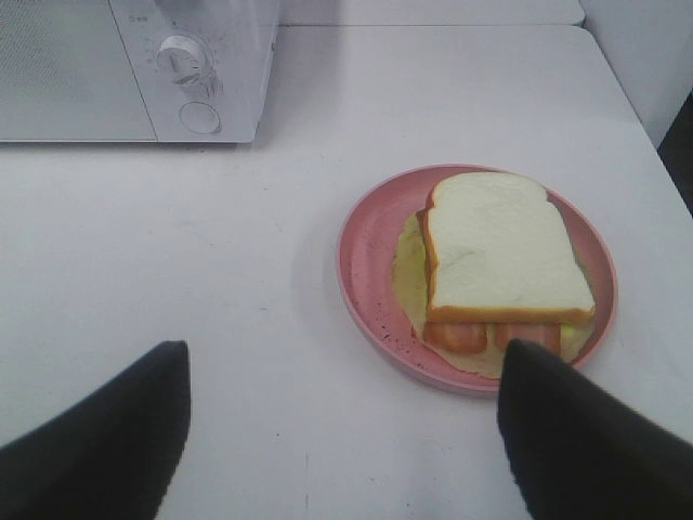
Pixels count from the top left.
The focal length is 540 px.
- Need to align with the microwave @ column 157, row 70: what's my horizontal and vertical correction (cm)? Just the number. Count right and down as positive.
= (-15.2, -4.1)
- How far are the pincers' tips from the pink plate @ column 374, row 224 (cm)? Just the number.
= 34.5
